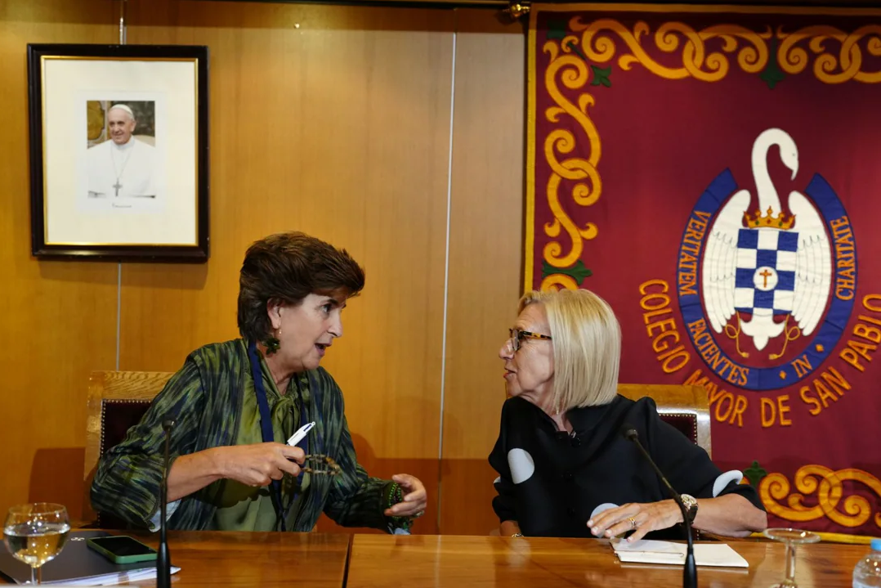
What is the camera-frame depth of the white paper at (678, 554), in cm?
169.3
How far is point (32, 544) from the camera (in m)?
1.298
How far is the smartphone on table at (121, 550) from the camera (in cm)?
155.5
